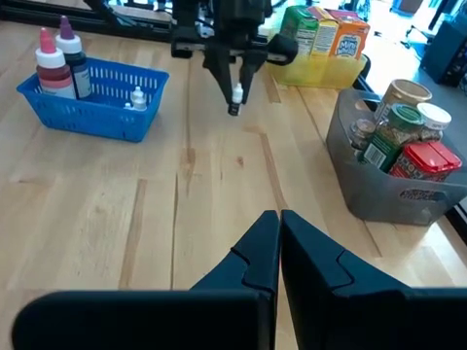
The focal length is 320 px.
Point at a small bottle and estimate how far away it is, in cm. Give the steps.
Position in the image: (53, 68)
Opposite edges: (36, 69), (64, 61)
Apparent size = sqrt((64 - 36)^2 + (69 - 61)^2) = 29 px
True size: about 3.1 cm
Depth = focal length * true size / apparent size = 320 * 3.1 / 29 = 34.2 cm
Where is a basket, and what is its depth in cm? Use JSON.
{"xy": [95, 116], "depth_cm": 38.4}
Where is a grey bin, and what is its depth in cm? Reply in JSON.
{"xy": [375, 190], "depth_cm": 36.1}
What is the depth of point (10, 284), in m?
0.26
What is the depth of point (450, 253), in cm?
38.3
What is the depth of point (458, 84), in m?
3.24
